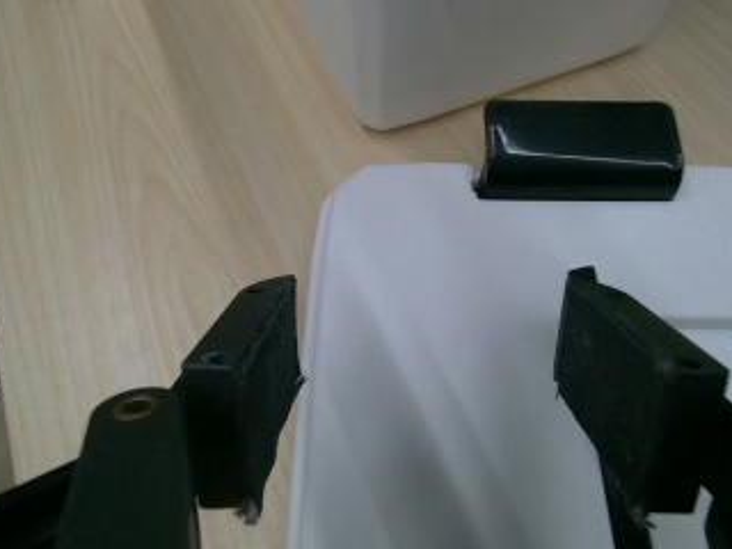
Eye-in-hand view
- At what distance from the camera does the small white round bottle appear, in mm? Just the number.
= not in view
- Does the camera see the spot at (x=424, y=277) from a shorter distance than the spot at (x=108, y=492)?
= no
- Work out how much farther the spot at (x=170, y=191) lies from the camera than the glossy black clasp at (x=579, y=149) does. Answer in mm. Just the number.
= 50
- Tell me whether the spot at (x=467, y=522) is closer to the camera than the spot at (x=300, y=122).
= yes
